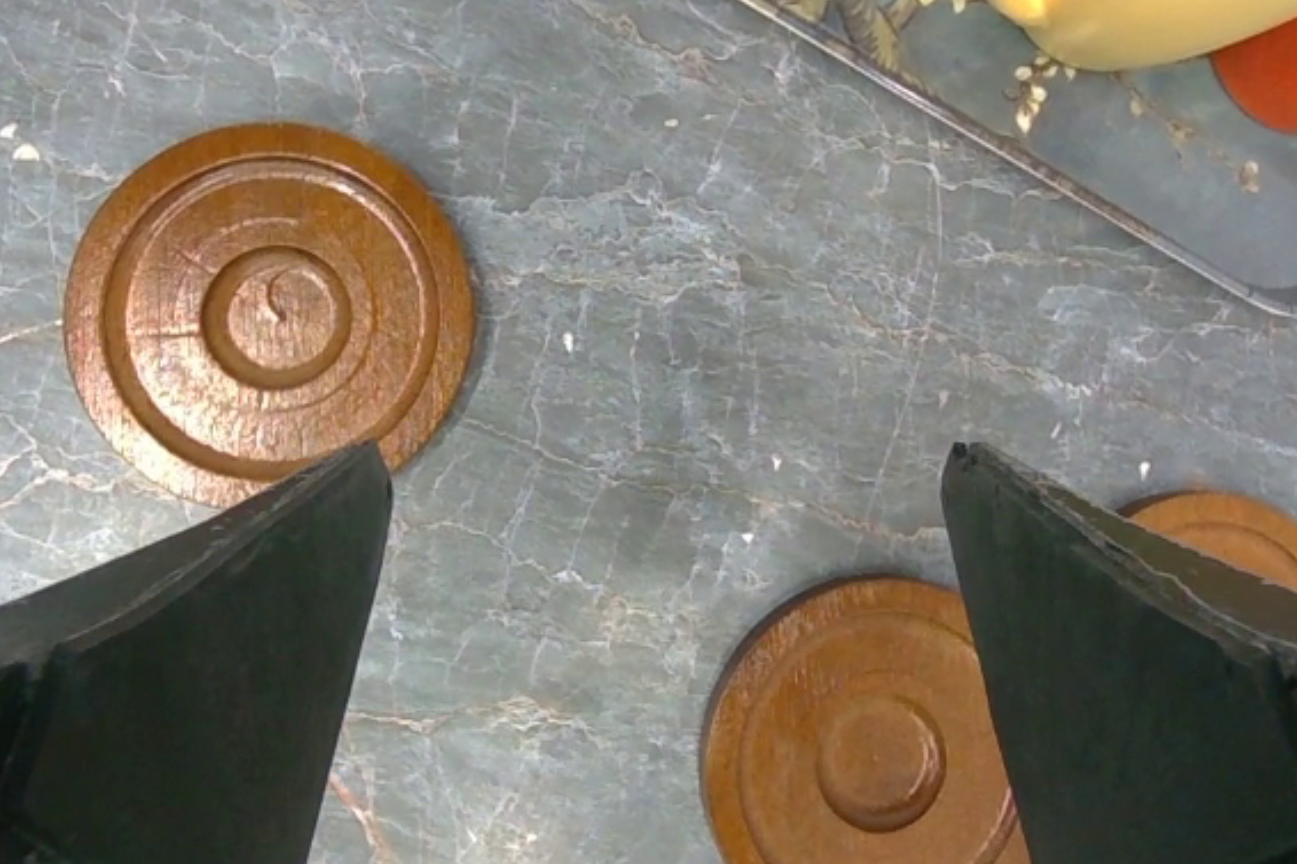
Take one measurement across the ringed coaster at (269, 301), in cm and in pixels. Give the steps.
True size ≈ 11.1 cm
Edges: (67, 352), (467, 262)
Size in the image = √((467 − 67)² + (352 − 262)²) = 410 px
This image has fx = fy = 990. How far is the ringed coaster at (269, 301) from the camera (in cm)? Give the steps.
Depth = focal length × true size / size in the image = 990 × 11.1 / 410 = 26.8 cm
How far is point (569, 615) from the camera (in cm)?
29.0
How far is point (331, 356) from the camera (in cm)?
28.0
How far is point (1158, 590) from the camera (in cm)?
8.8
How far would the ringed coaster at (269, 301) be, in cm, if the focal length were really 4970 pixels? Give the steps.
Depth = focal length × true size / size in the image = 4970 × 11.1 / 410 = 134.6 cm
